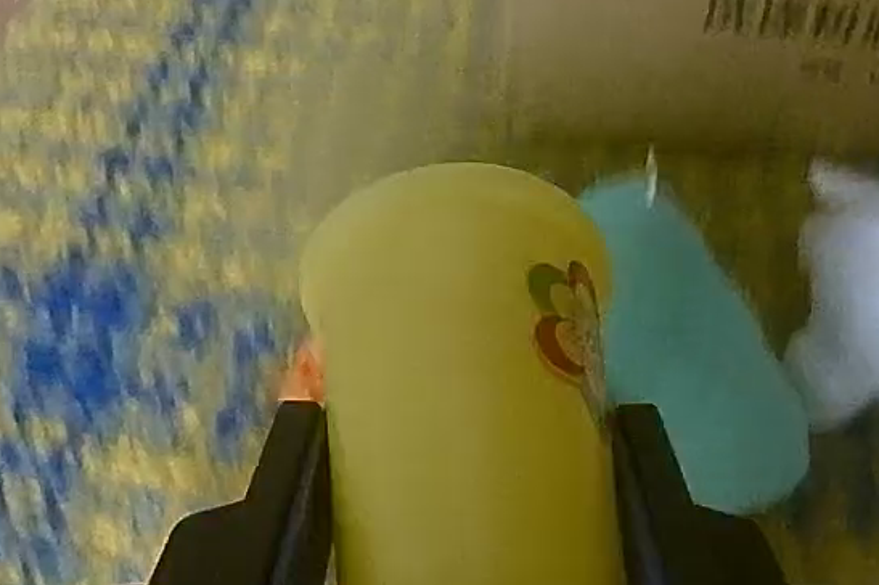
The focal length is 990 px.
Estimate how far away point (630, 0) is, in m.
0.253
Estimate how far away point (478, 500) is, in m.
0.094
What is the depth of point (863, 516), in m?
0.213
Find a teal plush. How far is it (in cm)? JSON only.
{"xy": [686, 349], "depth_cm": 18.4}
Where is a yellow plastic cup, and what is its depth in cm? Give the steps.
Position in the image: (455, 291)
Opposite edges: (330, 450), (603, 417)
Size in pixels = √((603 − 330)² + (450 − 417)²) = 275 px
Physical size ≈ 3.0 cm
Depth = focal length × physical size ÷ size in pixels = 990 × 3.0 ÷ 275 = 10.8 cm
